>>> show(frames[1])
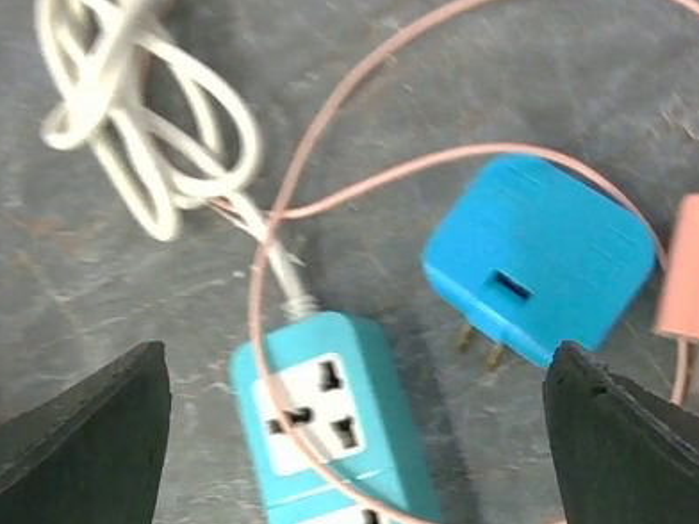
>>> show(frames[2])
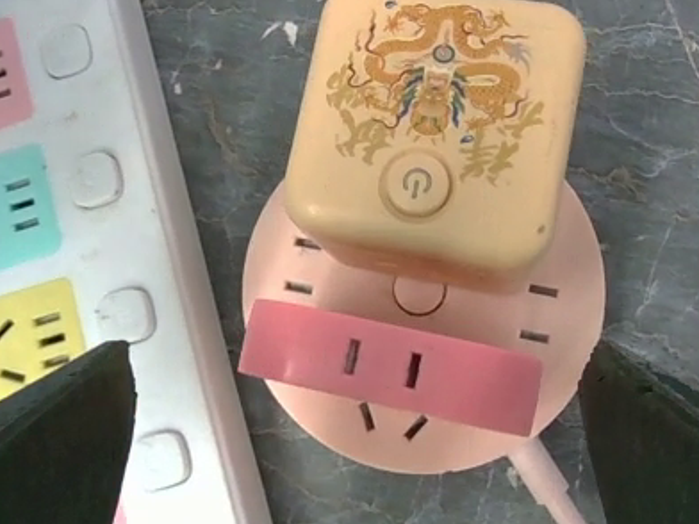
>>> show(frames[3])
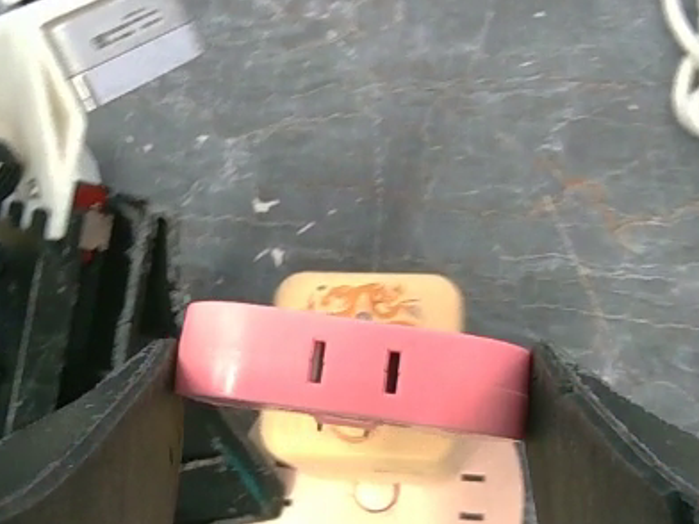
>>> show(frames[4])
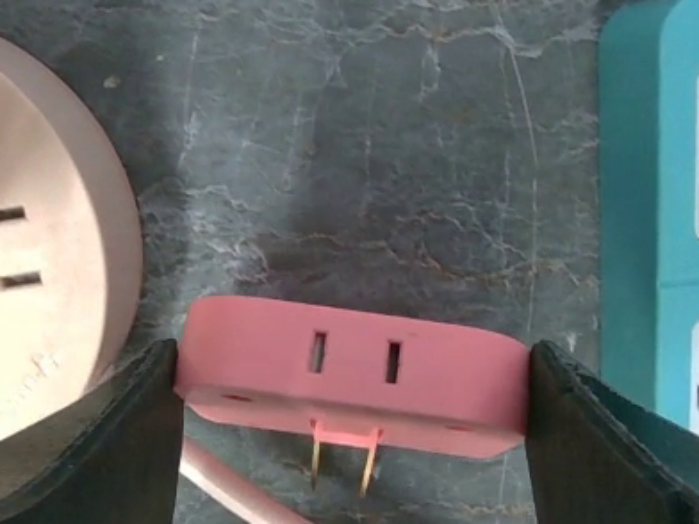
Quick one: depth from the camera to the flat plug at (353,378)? Estimated at 12.7cm.
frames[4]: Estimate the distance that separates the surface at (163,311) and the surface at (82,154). About 4.4cm.
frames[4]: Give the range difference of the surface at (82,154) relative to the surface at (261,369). The surface at (82,154) is 2.2cm farther back.
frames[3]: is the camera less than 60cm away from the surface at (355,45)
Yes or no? yes
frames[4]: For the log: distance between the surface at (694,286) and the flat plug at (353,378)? Estimated: 7.3cm.
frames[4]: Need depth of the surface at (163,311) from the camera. Around 17.8cm.
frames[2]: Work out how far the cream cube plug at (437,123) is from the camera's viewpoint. About 15.6cm from the camera.
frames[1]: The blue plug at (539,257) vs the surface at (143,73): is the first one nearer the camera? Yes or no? yes
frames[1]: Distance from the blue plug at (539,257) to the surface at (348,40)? approx 12.4cm
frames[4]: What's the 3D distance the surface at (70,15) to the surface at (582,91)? My estimate is 11.2cm.
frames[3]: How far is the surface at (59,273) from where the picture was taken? 18.7cm.
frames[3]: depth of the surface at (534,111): That's 33.8cm.
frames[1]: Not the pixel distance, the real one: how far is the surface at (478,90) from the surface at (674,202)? Roughly 8.1cm.
